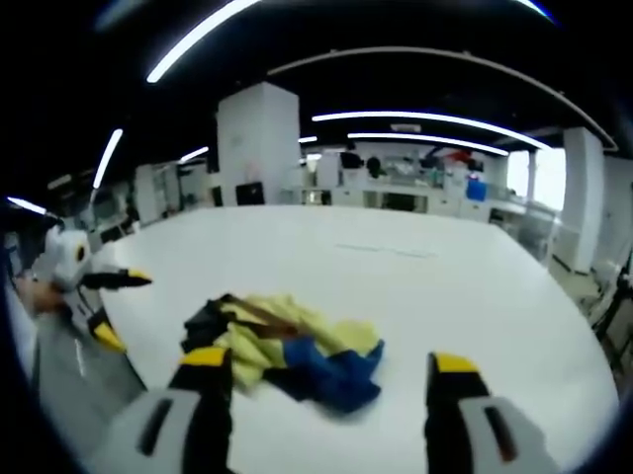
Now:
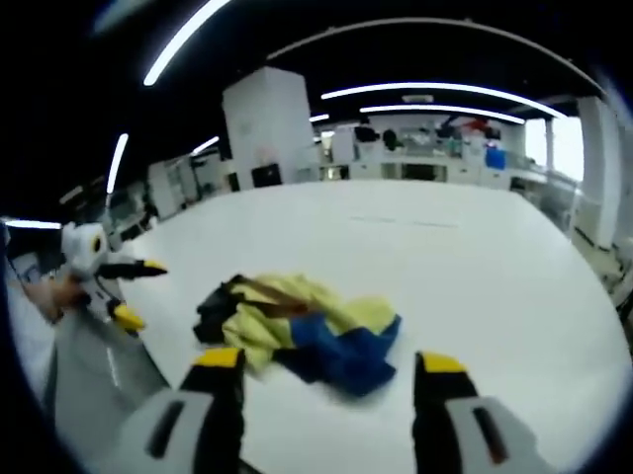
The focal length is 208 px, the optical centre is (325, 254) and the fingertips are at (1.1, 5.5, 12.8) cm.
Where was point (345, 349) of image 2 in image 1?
[335, 368]
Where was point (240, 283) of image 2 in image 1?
[230, 303]
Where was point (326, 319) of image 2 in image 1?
[315, 342]
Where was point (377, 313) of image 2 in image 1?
[362, 337]
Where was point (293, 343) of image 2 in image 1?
[285, 363]
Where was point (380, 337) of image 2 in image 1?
[365, 359]
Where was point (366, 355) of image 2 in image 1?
[353, 376]
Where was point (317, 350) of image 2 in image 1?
[309, 369]
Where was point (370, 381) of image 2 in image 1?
[356, 399]
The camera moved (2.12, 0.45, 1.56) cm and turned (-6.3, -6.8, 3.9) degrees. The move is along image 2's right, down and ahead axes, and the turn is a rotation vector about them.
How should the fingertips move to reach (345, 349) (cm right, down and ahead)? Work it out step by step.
In image 1: (335, 368)
Lens distortion: large, but it has little effect on this depth
Corrected for the turn = (335, 368) rotated by (6.3, 6.8, -3.9) degrees = (366, 340)
Shift in x = 366 - 345 = 21 px
Pixels from centre = 366 - 325 = 41 px
Depth = (focal length * move right - pixels from centre * move ahead) / shift = (208 * 2.12 - 41 * 1.56) / 21 = (440.96 - 63.96) / 21 = 377 / 21 = 18.0 cm
Right of the camera ≈ 1.9 cm
Down from the camera ≈ 8.9 cm
Offset = (right, down, depth) - fingertips = (1.9, 8.9, 18.0) - (1.1, 5.5, 12.8) = (0.8, 3.4, 5.2) cm
Between the fingers? no
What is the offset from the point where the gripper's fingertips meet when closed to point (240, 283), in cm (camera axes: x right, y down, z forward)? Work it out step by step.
In image 1: (230, 303)
Lens distortion: too large to triangulate
Estimated depth ≈ 28.0 cm
Right of the camera ≈ -12.1 cm
Down from the camera ≈ 4.2 cm
Offset = (right, down, depth) - fingertips = (-12.1, 4.2, 28.0) - (1.1, 5.5, 12.8) = (-13.2, -1.3, 15.2) cm
Between the fingers? no
